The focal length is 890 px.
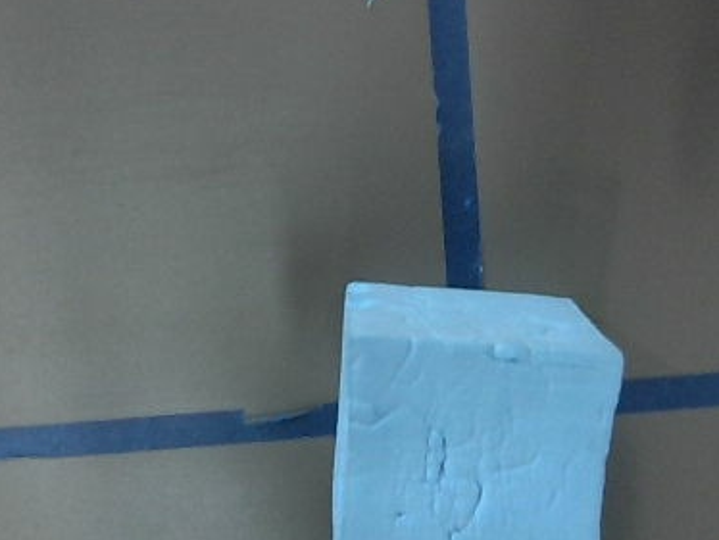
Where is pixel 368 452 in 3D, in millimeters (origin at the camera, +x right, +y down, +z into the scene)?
(2, 39, 189)

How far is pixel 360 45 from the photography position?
23.2 cm

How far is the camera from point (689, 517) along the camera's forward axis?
10.01 inches

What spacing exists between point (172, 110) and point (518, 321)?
10.6 centimetres

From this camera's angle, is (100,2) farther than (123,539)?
No

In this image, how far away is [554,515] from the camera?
0.626ft

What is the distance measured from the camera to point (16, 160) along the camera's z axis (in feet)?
0.781

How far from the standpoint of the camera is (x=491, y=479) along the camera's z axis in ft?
0.624

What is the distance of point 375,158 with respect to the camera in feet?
0.777

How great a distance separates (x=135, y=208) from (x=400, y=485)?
4.15 inches

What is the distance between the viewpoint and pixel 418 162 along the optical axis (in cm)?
23.7

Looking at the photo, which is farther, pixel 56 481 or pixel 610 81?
pixel 56 481

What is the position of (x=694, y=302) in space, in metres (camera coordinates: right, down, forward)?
(0.091, 0.009, 0.243)

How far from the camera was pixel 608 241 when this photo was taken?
240 mm

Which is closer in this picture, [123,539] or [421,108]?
[421,108]

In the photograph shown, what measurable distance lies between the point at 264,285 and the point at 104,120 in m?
0.061

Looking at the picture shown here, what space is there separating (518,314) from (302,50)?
88 mm

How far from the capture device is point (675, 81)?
23.2cm

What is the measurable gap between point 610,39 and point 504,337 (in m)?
0.090

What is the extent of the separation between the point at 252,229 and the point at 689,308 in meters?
0.121

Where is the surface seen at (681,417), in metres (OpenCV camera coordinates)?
(0.090, 0.041, 0.249)
